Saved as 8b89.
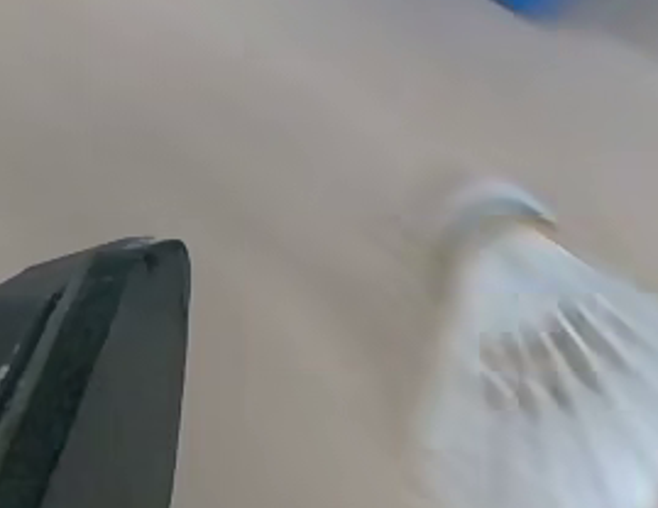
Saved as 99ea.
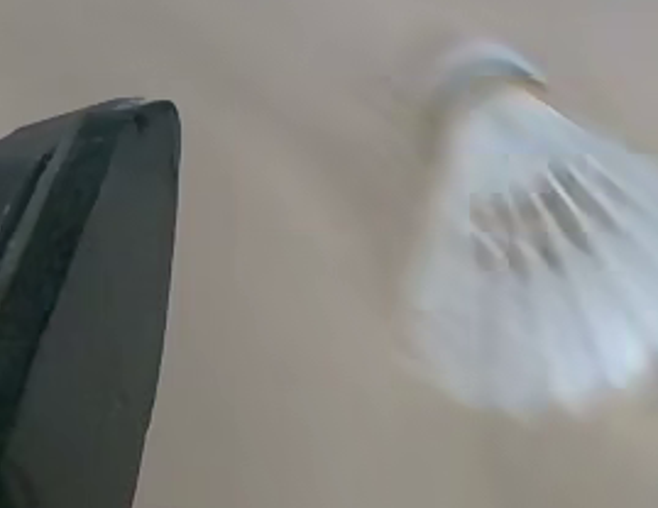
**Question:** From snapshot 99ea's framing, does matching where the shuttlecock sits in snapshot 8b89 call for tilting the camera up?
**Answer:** yes

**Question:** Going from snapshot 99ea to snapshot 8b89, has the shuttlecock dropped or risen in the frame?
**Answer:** dropped

